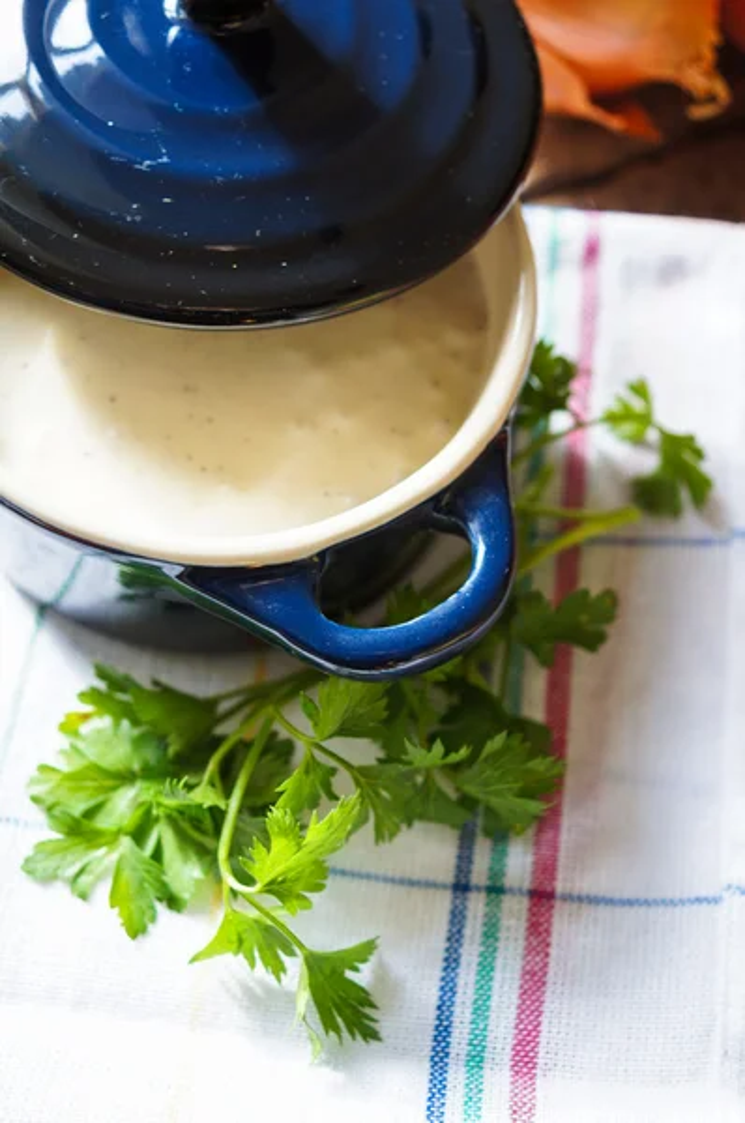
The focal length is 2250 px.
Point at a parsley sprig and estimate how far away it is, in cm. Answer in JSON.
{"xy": [339, 743], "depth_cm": 44.8}
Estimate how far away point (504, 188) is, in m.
0.400
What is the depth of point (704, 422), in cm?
49.6
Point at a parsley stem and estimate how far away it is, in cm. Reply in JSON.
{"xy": [238, 798], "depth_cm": 41.7}
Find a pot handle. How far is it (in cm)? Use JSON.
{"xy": [399, 642], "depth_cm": 38.8}
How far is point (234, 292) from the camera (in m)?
0.383
